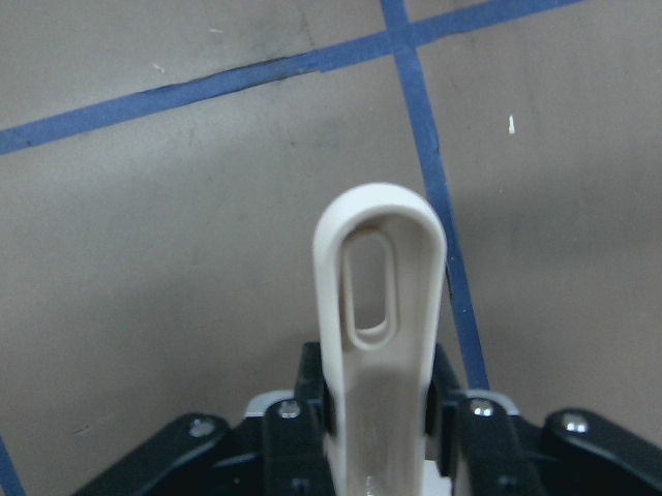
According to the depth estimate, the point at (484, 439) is 10 cm from the camera.
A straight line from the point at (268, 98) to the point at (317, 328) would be 11 cm long.
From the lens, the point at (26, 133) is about 21 cm away.
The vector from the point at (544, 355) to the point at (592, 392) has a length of 3 cm.
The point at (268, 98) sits 21 cm from the camera.
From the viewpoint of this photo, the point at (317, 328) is 23 cm away.
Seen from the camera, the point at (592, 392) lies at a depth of 24 cm.
